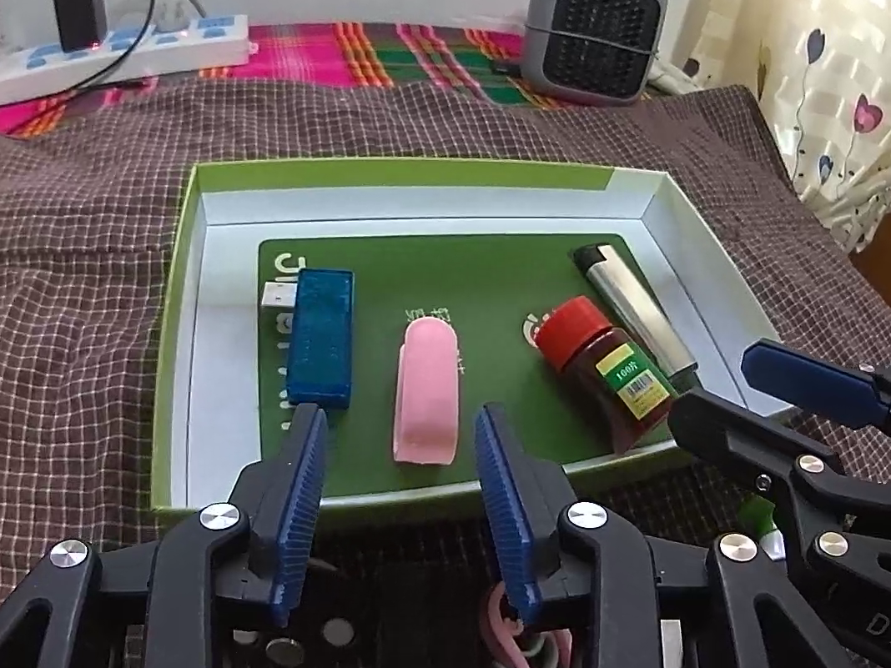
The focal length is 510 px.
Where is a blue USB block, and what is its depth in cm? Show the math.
Position in the image: (322, 318)
Edges: (291, 335), (351, 340)
Span in pixels = √((351 − 291)² + (340 − 335)²) = 60 px
True span ≈ 2.1 cm
Distance from the camera = focal length × true span ÷ span in pixels = 510 × 2.1 ÷ 60 = 17.9 cm
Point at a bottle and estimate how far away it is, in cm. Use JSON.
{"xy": [596, 356], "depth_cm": 17.2}
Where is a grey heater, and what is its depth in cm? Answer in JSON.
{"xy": [596, 13], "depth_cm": 34.8}
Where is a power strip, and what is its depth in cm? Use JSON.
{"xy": [220, 39], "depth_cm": 37.0}
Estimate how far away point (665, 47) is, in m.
0.561
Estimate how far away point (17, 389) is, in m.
0.156
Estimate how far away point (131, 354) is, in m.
0.173
